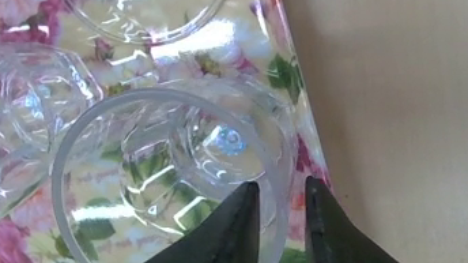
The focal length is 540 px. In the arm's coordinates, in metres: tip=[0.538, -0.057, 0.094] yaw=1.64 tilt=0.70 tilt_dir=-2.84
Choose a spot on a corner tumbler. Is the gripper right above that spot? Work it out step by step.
Corner tumbler: pixel (169, 172)
Going straight down, the gripper lands at: (311, 151)
Gap right in the picture ≈ -0.059 m
Gap up in the picture ≈ -0.012 m
Picture right, in the arm's axes = (cos(yaw), sin(yaw)) = (cos(1.64), sin(1.64)) = (-0.069, 0.998)
Picture up, in the arm's axes = (-sin(yaw), cos(yaw)) = (-0.998, -0.069)
Move = gap right × picture right + gap up × picture up = -0.059 × (-0.069, 0.998) + (-0.012) × (-0.998, -0.069) = (0.016, -0.058) m
Goal = tip + move = (0.538, -0.057) + (0.016, -0.058) = (0.554, -0.115) m
Length of the move = √(0.016² + (-0.058)²) = 0.060 m
Lined up (within 0.02 m)? 0.060 ≥ 0.02, so no
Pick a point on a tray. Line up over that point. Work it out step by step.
Tray: pixel (260, 10)
Going straight down, the gripper lands at: (311, 151)
Gap right in the picture ≈ -0.019 m
Gap up in the picture ≈ 0.050 m
Picture right, in the arm's axes = (cos(yaw), sin(yaw)) = (cos(1.64), sin(1.64)) = (-0.069, 0.998)
Picture up, in the arm's axes = (-sin(yaw), cos(yaw)) = (-0.998, -0.069)
Move = gap right × picture right + gap up × picture up = -0.019 × (-0.069, 0.998) + 0.050 × (-0.998, -0.069) = (-0.049, -0.022) m
Goal = tip + move = (0.538, -0.057) + (-0.049, -0.022) = (0.489, -0.079) m
Length of the move = √((-0.049)² + (-0.022)²) = 0.054 m
Lined up before the move (within 0.02 m)? 0.054 ≥ 0.02, so no
